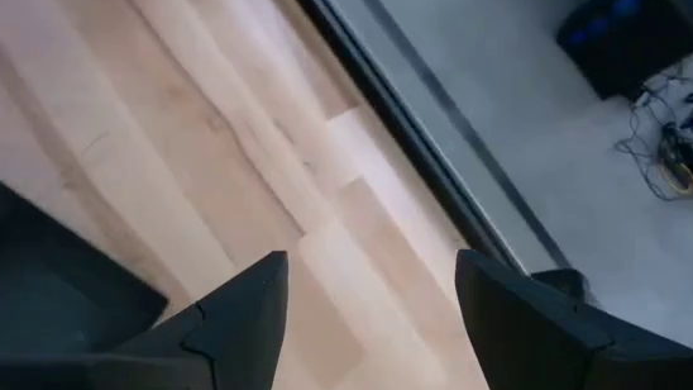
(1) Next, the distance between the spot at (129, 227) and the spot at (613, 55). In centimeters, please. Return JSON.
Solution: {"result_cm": 250.8}
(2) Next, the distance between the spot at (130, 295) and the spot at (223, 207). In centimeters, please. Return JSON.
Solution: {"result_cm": 8.1}
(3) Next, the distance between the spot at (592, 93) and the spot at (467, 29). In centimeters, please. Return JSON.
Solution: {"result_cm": 83.2}
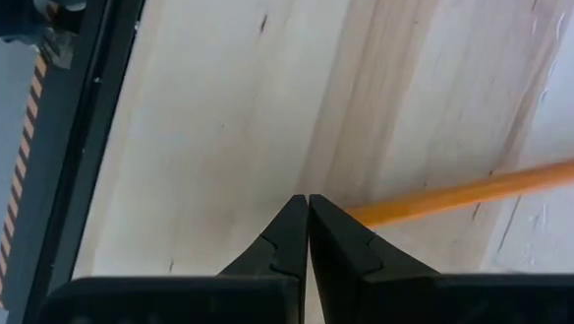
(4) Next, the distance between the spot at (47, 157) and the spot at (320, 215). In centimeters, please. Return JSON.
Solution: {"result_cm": 9.7}
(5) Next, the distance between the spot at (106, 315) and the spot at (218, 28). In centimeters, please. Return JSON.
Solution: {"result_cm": 9.5}
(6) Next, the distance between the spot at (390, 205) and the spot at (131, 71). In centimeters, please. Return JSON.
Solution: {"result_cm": 10.1}
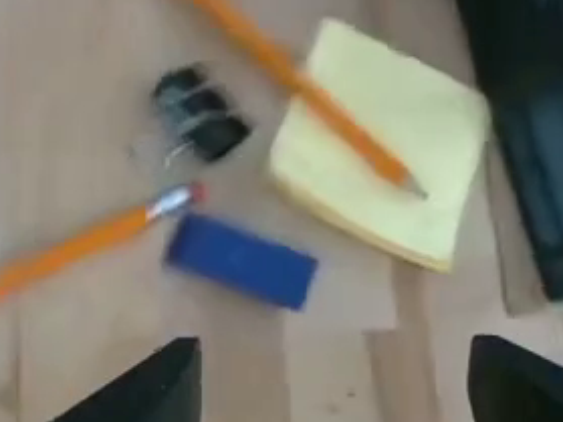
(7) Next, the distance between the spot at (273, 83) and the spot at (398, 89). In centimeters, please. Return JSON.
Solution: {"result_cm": 4.9}
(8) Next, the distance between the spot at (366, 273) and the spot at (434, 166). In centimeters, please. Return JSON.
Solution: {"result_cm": 5.0}
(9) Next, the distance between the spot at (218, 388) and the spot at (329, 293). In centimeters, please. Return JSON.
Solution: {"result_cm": 5.1}
